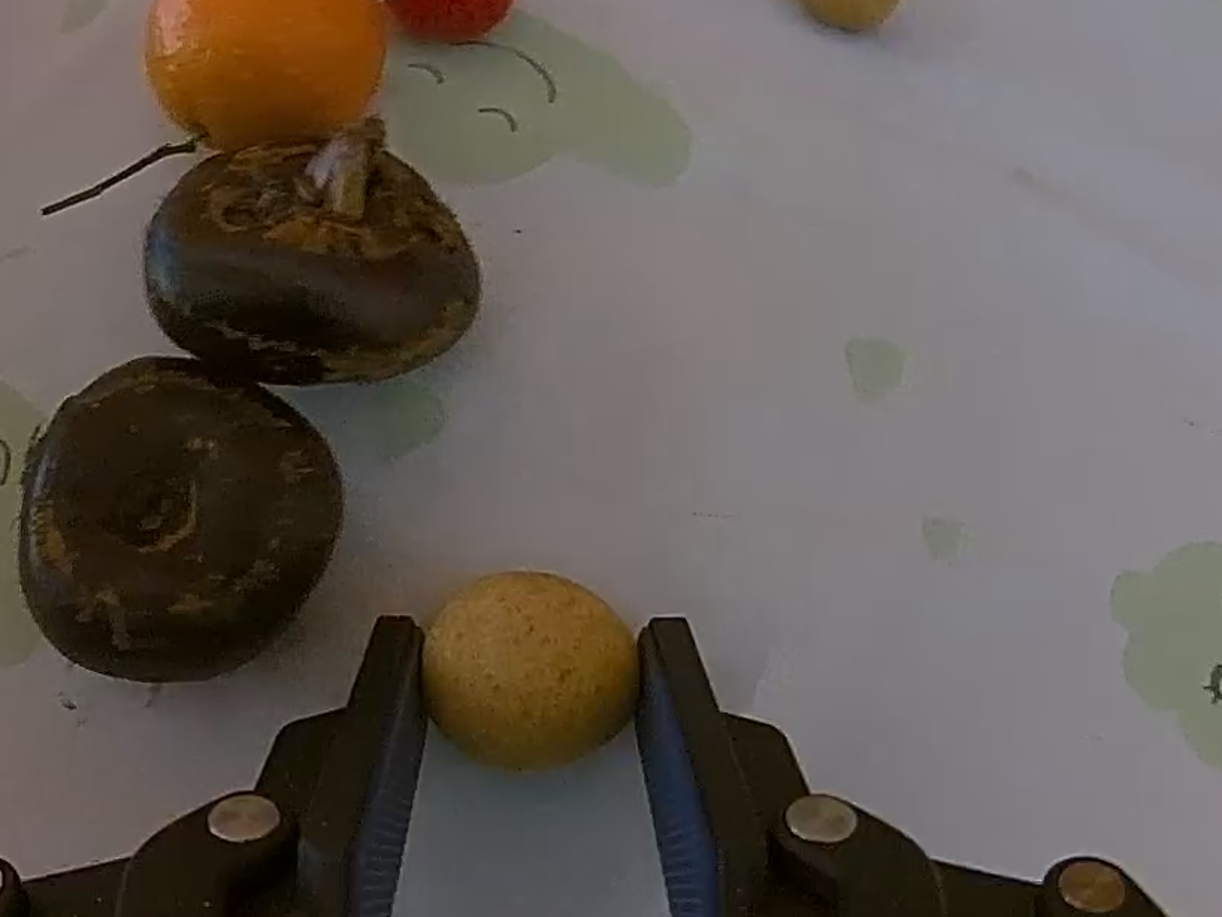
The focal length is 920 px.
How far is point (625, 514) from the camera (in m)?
0.137
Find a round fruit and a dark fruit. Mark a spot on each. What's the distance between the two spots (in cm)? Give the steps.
Round fruit: pixel (528, 660), depth: about 10.8 cm
Dark fruit: pixel (178, 526), depth: about 10.9 cm
Gap in the image plane: about 4.7 cm
Depth gap = 10.9 - 10.8 = 0.1 cm
Straight-line distance = sqrt(gap in the image plane^2 + depth gap^2) = sqrt(4.7^2 + 0.1^2) = 4.7 cm
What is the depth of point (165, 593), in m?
0.106
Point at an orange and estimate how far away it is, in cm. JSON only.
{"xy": [269, 27], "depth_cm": 12.8}
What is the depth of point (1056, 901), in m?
0.064
